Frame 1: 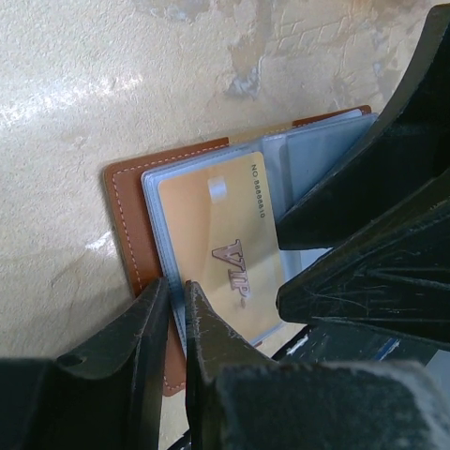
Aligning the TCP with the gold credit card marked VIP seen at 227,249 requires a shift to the right.
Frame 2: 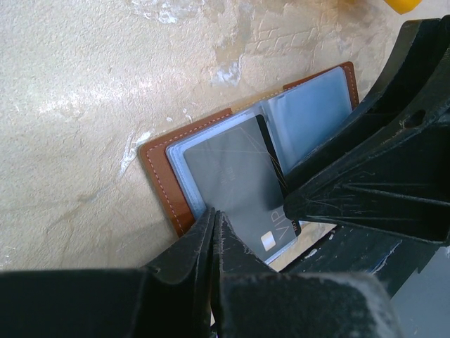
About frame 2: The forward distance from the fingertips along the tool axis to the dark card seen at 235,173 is 0.9 in.
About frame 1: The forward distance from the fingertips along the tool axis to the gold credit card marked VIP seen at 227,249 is 0.7 in.
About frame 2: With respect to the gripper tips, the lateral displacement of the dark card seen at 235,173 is 0.5 in to the right.
